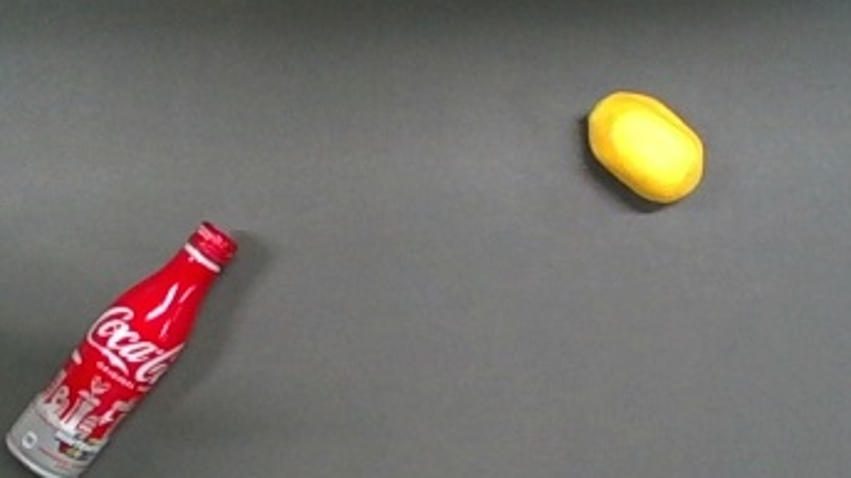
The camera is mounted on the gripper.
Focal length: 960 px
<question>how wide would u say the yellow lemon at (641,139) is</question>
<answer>5.3 cm</answer>
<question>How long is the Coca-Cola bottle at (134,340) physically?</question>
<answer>19.0 cm</answer>
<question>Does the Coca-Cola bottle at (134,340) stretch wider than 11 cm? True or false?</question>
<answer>False</answer>
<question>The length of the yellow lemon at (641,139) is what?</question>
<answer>7.9 cm</answer>
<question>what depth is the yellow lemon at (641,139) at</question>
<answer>60.0 cm</answer>
